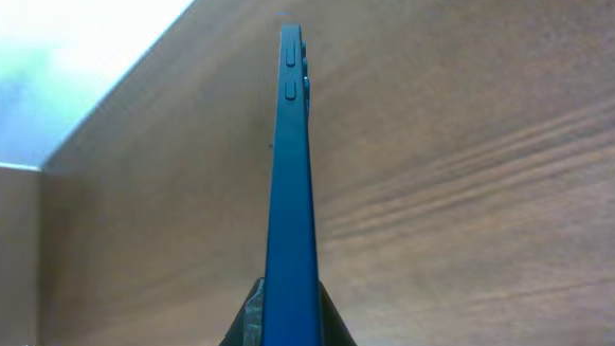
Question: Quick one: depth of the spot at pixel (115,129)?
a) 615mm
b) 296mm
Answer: a) 615mm

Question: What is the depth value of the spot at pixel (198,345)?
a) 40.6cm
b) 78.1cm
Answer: a) 40.6cm

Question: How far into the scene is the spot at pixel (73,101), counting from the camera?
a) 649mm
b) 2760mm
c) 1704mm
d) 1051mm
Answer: a) 649mm

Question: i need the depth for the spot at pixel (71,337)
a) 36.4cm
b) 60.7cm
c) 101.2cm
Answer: b) 60.7cm

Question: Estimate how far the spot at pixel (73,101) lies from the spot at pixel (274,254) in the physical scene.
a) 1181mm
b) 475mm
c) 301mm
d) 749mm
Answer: d) 749mm

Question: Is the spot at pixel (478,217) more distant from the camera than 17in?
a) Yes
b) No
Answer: b) No

